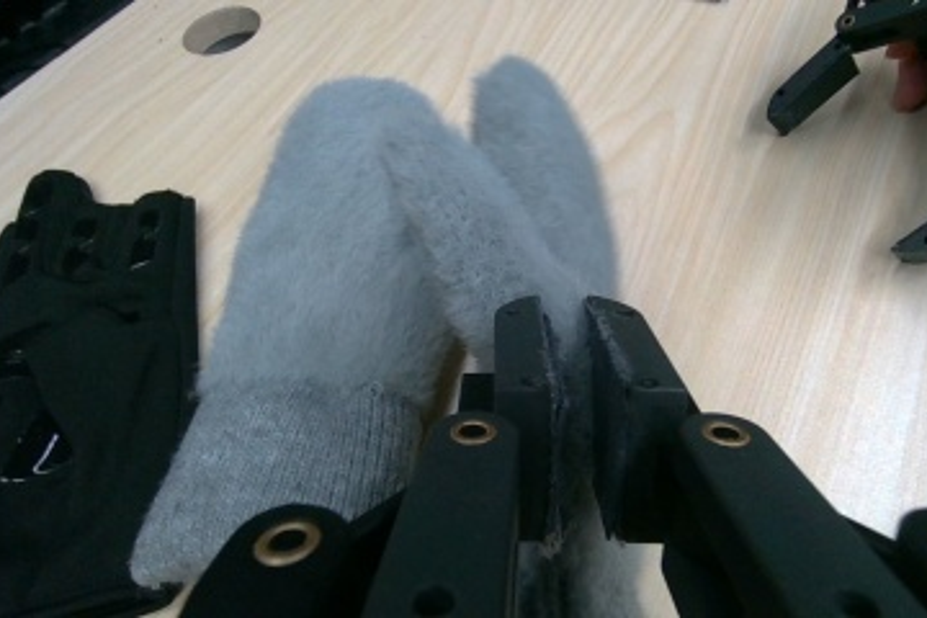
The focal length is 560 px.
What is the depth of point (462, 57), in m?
0.318
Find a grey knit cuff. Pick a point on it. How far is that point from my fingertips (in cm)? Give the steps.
Where the fingertips would meet: pixel (562, 346), depth ≈ 11.4 cm
Grey knit cuff: pixel (305, 444), depth ≈ 17.1 cm
Ahead = object depth - fingertip depth = 17.1 - 11.4 = 5.7 cm
Right of the fingertips ≈ -7.4 cm
Down from the fingertips ≈ 3.4 cm
Straight-line distance = √(ahead² + right² + down²) = √(5.7² + (-7.4)² + 3.4²) = 9.9 cm
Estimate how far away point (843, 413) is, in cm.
19.9
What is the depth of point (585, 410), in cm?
10.6
